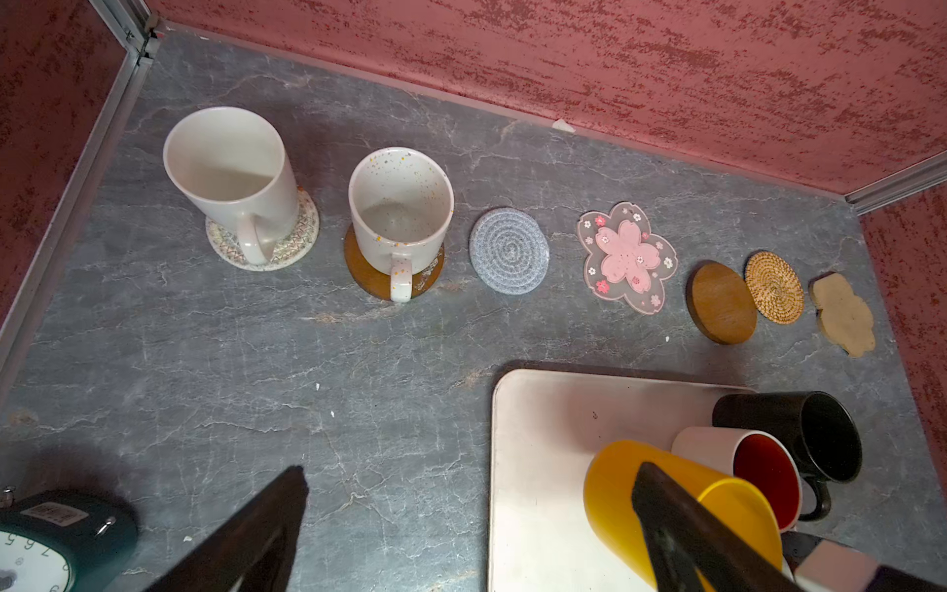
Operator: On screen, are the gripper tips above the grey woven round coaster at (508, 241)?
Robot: no
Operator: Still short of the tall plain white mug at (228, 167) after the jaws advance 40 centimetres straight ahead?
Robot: no
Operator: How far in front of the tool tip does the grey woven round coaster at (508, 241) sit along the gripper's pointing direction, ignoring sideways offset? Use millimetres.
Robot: roughly 337 millimetres
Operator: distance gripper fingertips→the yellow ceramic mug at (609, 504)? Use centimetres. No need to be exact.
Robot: roughly 20 centimetres
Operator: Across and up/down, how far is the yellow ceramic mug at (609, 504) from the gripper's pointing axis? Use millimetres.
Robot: right: 101 millimetres / down: 146 millimetres
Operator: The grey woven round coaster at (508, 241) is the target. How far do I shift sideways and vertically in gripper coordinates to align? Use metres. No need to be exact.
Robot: right: 0.05 metres / down: 0.05 metres
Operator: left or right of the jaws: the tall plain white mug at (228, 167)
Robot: left
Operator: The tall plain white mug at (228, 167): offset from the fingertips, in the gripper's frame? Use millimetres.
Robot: left: 223 millimetres / up: 47 millimetres / forward: 262 millimetres
